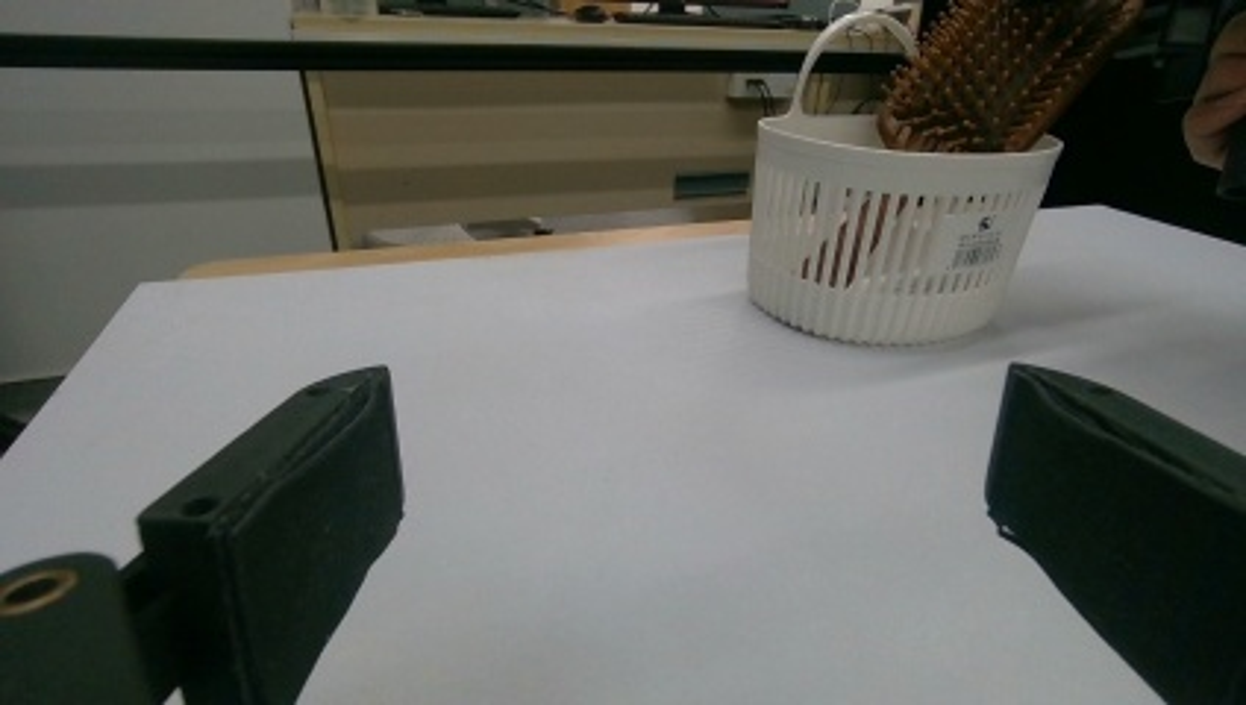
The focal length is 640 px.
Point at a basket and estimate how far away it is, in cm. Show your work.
Pixel: (888, 227)
Edges: (759, 141), (1020, 240)
Size in pixels = √((1020 - 759)² + (240 - 141)²) = 279 px
Real size ≈ 14.2 cm
Depth = focal length · real size / size in pixels = 640 · 14.2 / 279 = 32.6 cm
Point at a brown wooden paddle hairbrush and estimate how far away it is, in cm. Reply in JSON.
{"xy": [1000, 69], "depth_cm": 32.9}
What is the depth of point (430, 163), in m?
1.379
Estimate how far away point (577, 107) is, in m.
1.427
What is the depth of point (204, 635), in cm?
5.9
